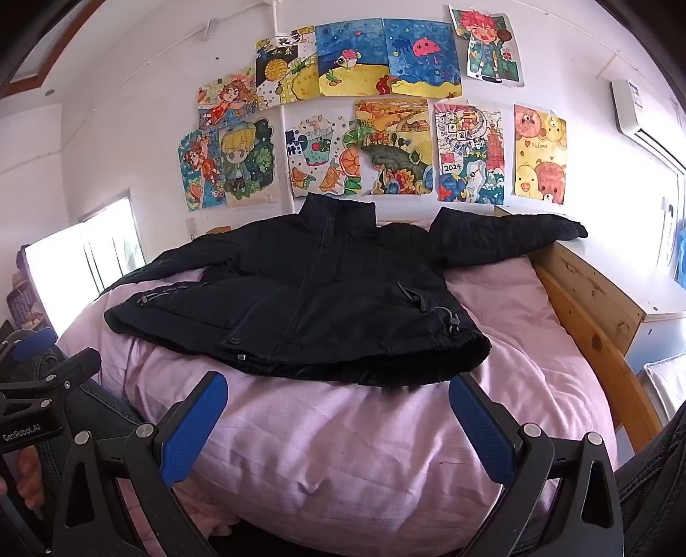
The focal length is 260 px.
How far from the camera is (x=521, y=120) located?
20.57 inches

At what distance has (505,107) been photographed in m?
0.52

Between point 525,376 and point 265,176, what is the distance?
36.52 inches

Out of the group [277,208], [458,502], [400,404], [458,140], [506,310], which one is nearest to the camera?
[458,502]

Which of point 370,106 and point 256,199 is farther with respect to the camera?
point 256,199

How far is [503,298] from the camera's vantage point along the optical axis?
0.38 metres

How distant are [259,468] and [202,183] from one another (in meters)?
1.09

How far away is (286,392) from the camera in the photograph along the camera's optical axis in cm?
20.2

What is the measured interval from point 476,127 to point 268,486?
912 millimetres

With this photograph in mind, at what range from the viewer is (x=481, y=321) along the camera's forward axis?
362 millimetres

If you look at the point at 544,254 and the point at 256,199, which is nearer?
the point at 544,254

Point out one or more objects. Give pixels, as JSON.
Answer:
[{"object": "white cabinet", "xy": [660, 300]}]

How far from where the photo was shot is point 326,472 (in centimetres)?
14.7

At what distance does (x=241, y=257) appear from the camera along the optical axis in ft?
1.83

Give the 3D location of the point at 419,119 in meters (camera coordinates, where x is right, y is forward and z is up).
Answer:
(0.247, 0.627, 0.525)

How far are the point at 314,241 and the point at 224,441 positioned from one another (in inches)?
20.17

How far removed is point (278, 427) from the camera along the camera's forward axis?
0.572 feet

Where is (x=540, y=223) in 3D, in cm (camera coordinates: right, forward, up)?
(43.1, 41.8, 15.3)
